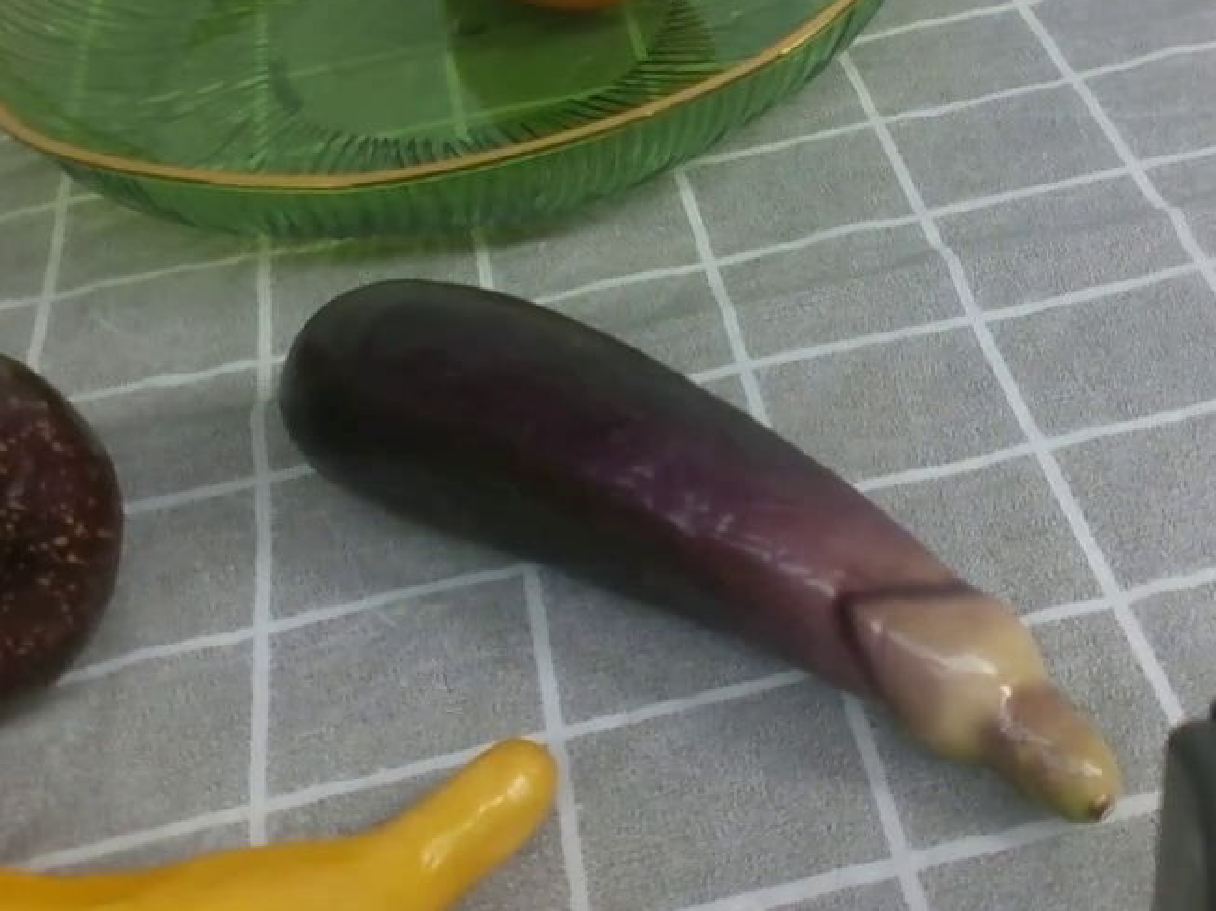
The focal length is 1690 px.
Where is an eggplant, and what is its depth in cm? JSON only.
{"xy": [479, 412], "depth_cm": 28.2}
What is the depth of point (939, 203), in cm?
36.6
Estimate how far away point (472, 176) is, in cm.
34.0
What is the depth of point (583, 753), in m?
0.27
